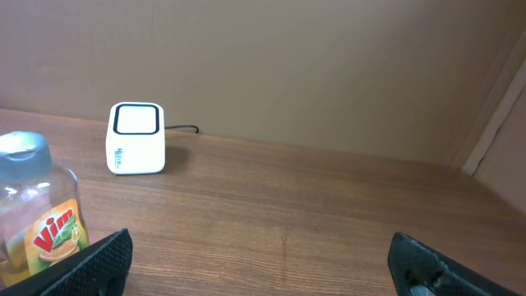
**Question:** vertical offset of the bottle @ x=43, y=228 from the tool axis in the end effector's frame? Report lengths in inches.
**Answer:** down 2.6 inches

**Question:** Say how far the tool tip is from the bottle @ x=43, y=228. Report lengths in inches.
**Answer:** 7.7 inches

